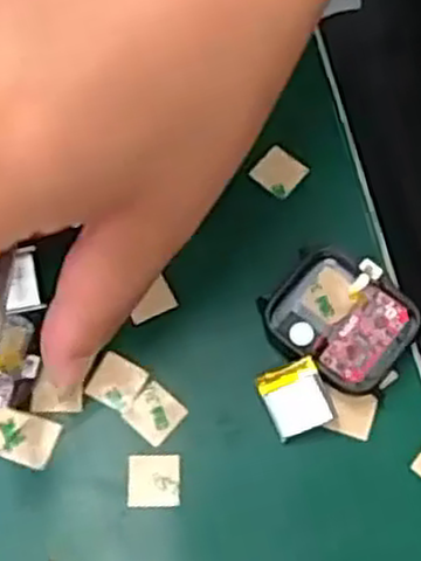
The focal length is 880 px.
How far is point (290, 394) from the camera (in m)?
0.268
